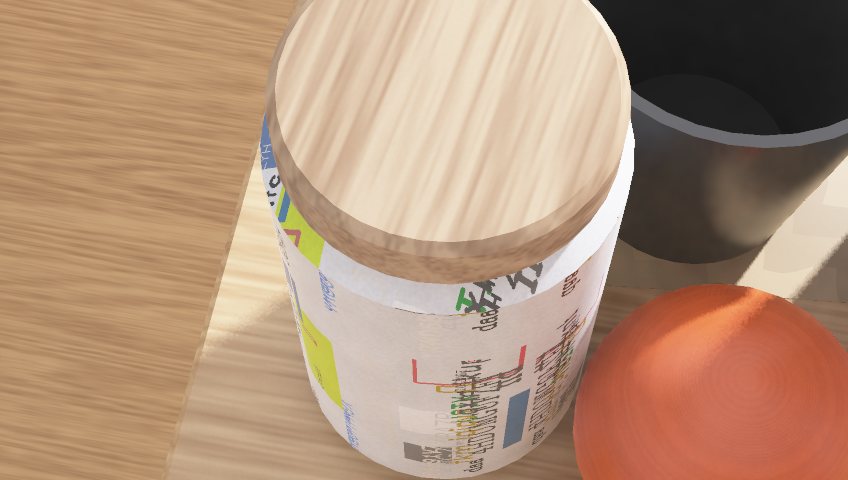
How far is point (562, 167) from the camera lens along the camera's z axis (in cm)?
24.6

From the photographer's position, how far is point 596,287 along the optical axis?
11.27 inches

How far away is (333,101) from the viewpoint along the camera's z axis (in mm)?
252

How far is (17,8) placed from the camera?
142.1cm

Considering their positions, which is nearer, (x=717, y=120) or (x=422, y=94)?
(x=422, y=94)

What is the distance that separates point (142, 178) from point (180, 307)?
139 mm

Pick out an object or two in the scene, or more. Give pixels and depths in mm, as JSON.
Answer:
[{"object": "jar", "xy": [446, 216], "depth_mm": 242}]

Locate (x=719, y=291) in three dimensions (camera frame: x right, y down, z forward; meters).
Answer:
(0.066, 0.011, 0.317)

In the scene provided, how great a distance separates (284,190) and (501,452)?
10.6 cm

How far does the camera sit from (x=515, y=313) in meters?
0.26

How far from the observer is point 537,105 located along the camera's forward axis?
9.91 inches

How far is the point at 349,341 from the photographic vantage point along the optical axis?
0.28 m

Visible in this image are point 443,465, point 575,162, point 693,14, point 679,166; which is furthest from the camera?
point 693,14

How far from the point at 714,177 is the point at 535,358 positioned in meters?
0.06

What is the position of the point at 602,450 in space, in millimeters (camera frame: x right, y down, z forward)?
(39, 46, 310)

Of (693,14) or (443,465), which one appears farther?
(693,14)

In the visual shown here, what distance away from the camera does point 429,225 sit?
0.793ft

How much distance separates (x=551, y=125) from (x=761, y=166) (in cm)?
7.8
